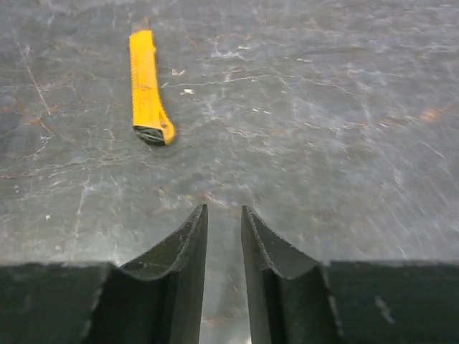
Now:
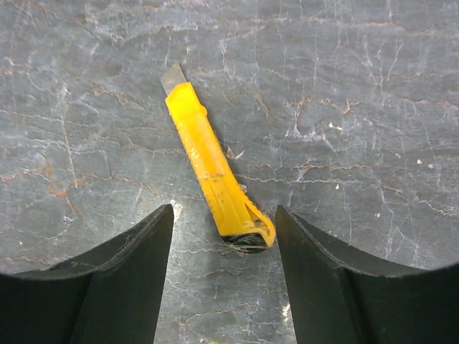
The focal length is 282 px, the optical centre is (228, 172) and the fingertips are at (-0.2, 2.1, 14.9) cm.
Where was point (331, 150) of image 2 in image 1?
[244, 61]
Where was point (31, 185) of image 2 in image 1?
[4, 120]
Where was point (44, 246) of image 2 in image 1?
[24, 162]
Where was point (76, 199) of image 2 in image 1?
[51, 122]
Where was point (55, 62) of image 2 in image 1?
[15, 31]
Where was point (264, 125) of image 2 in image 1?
[195, 53]
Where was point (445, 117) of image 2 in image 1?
[307, 35]
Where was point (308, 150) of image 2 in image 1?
[228, 62]
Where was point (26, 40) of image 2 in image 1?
out of view
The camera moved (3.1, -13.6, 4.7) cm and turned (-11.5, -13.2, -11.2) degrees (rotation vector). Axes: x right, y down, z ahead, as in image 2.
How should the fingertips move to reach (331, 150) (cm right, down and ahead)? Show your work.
Same point in image 1: (244, 61)
Lens distortion: small
Without the rotation = (244, 61) rotated by (11.5, 13.2, 11.2) degrees = (348, -6)
Shift in y = -6 − 150 = -156 px
Pixels from centre = -6 − 172 = -178 px
Depth = (focal length × move down − pixels from centre × move ahead) ÷ shift = (282 × (-13.6) − (-178) × 4.7) ÷ (-156) = (-3835.2 − (-836.6)) ÷ (-156) = -2998.6 ÷ (-156) = 19.2 cm
Right of the camera = (x − centre x) × depth ÷ focal length = (331 − 228) × 19.2 ÷ 282 = 7.0 cm
Down from the camera = (y − centre y) × depth ÷ focal length = (150 − 172) × 19.2 ÷ 282 = -1.5 cm
Offset = (right, down, depth) − fingertips = (7.0, -1.5, 19.2) − (-0.2, 2.1, 14.9) = (7.2, -3.6, 4.3) cm
Between the fingers? no
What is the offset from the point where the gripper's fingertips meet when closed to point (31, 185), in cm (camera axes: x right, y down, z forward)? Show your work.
Same point in image 1: (4, 120)
Lens distortion: small
Without the rotation = (4, 120) rotated by (11.5, 13.2, 11.2) degrees = (102, 36)
Shift in y = 36 − 185 = -149 px
Pixels from centre = 36 − 172 = -136 px
Depth = (focal length × move down − pixels from centre × move ahead) ÷ shift = (282 × (-13.6) − (-136) × 4.7) ÷ (-149) = (-3835.2 − (-639.2)) ÷ (-149) = -3196 ÷ (-149) = 21.4 cm
Right of the camera ≈ -15.2 cm
Down from the camera ≈ 1.0 cm
Offset = (right, down, depth) − fingertips = (-15.2, 1.0, 21.4) − (-0.2, 2.1, 14.9) = (-15.0, -1.1, 6.5) cm
Between the fingers? no
